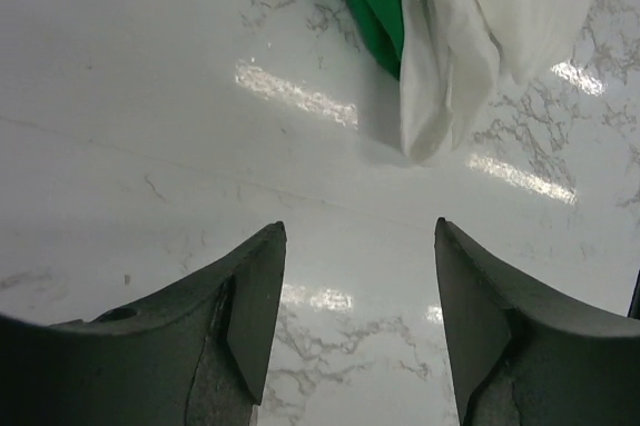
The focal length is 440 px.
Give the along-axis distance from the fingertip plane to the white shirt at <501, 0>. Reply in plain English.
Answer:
Along where the gripper points, the separation between its tips and the white shirt at <501, 0> is 10.8 cm.
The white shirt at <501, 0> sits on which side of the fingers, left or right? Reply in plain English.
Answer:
From the hand's current position, the white shirt at <501, 0> is to the right.
